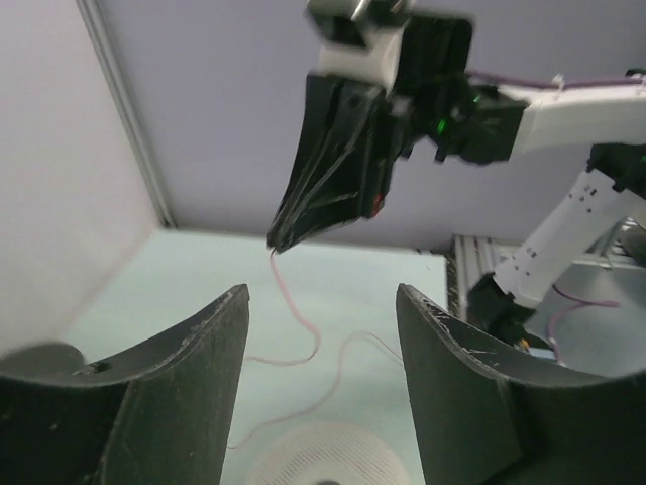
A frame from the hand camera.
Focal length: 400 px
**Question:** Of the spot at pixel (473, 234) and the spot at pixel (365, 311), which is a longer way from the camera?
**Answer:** spot at pixel (473, 234)

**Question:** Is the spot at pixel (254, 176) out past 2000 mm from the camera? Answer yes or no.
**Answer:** no

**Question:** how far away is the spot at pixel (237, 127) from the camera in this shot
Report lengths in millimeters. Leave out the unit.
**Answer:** 848

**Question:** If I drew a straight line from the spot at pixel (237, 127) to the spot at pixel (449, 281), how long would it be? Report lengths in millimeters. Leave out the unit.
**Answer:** 552

